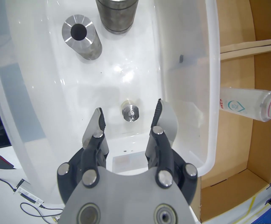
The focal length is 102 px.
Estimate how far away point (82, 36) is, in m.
0.116
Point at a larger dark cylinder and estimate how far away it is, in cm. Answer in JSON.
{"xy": [117, 15], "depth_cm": 11.2}
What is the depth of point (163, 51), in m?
0.166
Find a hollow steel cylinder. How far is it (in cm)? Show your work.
Pixel: (82, 38)
Edges: (67, 44), (96, 32)
Span in the image = √((96 - 67)² + (44 - 32)²) = 31 px
True span ≈ 3.6 cm
Distance = focal length · true span / span in the image = 102 · 3.6 / 31 = 11.8 cm
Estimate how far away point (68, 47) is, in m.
0.156
